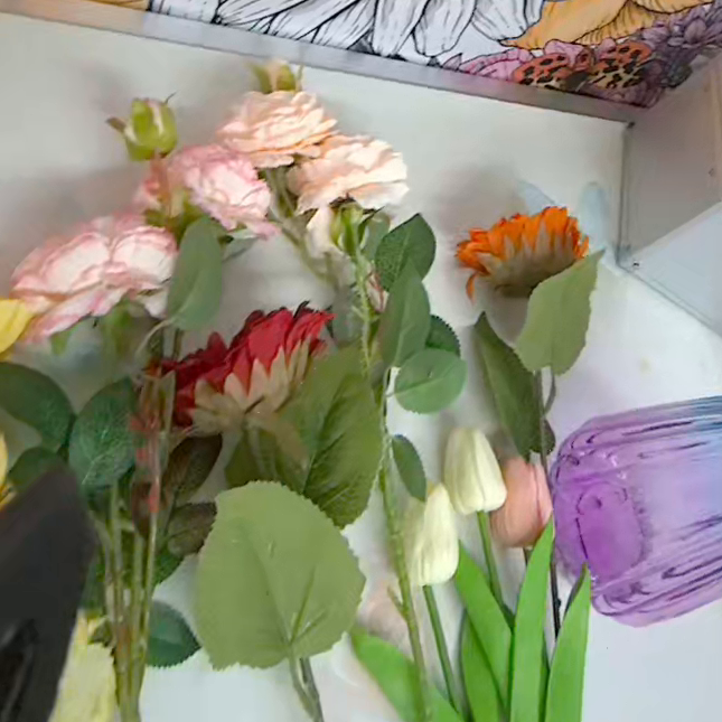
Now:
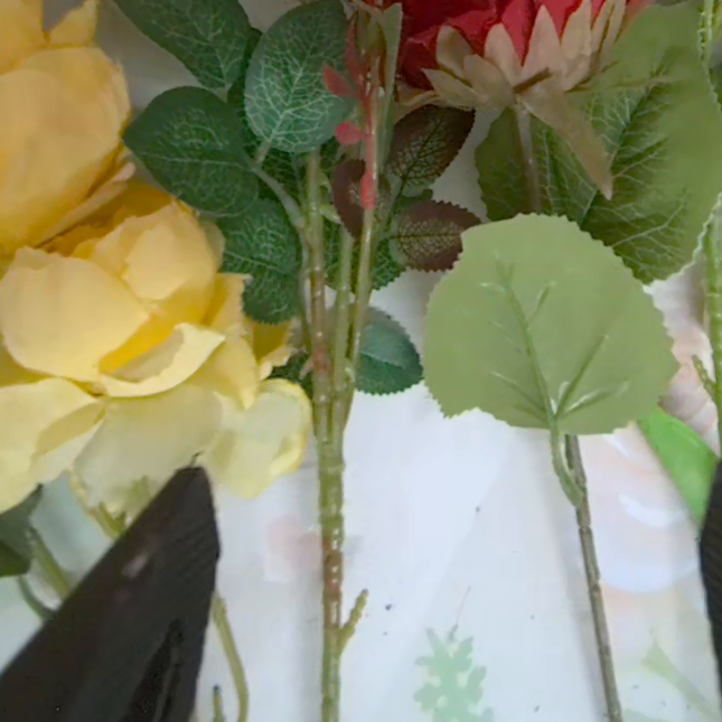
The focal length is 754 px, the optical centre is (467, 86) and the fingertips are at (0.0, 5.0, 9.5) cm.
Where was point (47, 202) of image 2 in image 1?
out of view
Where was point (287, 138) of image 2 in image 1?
[96, 476]
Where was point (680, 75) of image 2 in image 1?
[352, 391]
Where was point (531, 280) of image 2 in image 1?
[263, 532]
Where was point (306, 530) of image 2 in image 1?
out of view
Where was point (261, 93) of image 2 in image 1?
[79, 448]
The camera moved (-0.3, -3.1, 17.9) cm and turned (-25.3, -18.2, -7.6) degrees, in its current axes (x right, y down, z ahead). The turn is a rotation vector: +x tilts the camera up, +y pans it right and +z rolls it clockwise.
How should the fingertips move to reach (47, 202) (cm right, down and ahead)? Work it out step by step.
In image 1: out of view, so can't triangulate
Estimated depth: about 14.3 cm
Right of the camera = (x - centre x) * depth / focal length = (47 - 467) * 14.3 / 754 = -8.0 cm
Down from the camera = (y - centre y) * depth / focal length = (202 - 86) * 14.3 / 754 = 2.2 cm
From the fingertips = (right, down, depth) - fingertips = (-8.0, 2.2, 14.3) - (0.0, 5.0, 9.5) = (-8.0, -2.8, 4.8) cm
Between the fingers? no
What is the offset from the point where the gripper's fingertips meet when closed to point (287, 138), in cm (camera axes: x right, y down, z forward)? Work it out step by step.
In image 1: (96, 476)
Lens distortion: small
Corrected for the turn = (96, 476) rotated by (25.3, 18.2, 7.6) degrees = (366, 67)
Shift in x = 366 - 287 = 79 px
Pixels from centre = 366 - 467 = -101 px
Depth = (focal length * move right - pixels from centre * move ahead) / shift = (754 * (-0.3) - (-101) * 17.9) / 79 = (-226.2 - (-1807.9)) / 79 = 1581.7 / 79 = 20.0 cm
Right of the camera = (x - centre x) * depth / focal length = (287 - 467) * 20.0 / 754 = -4.8 cm
Down from the camera = (y - centre y) * depth / focal length = (138 - 86) * 20.0 / 754 = 1.4 cm
From the fingertips = (right, down, depth) - fingertips = (-4.8, 1.4, 20.0) - (0.0, 5.0, 9.5) = (-4.8, -3.6, 10.5) cm
Between the fingers? no
